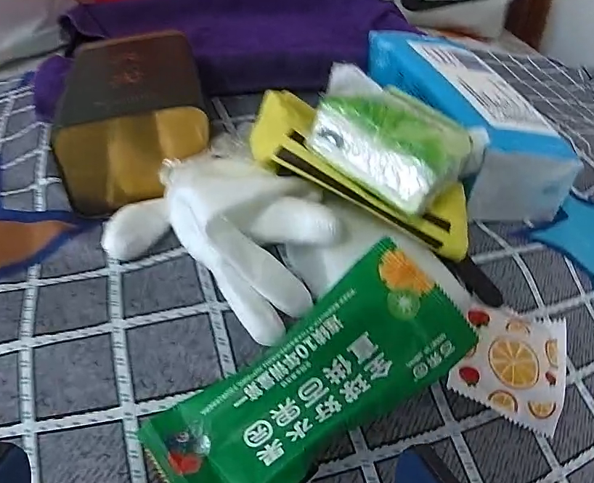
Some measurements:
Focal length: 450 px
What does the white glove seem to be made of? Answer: It seems to be made of a soft knitted fabric.
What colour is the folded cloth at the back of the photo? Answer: The folded cloth at the back is purple.
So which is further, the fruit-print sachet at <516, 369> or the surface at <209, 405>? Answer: I'd go with the fruit-print sachet at <516, 369>.
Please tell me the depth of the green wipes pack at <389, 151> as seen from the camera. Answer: The green wipes pack at <389, 151> sits about 16.2 cm away.
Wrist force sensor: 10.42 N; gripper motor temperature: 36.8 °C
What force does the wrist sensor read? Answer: 10.42 N
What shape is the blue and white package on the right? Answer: A rectangular box shape.
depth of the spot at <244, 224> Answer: The depth is 17.9 cm.
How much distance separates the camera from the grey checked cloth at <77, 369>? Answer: 16.2 cm or so.
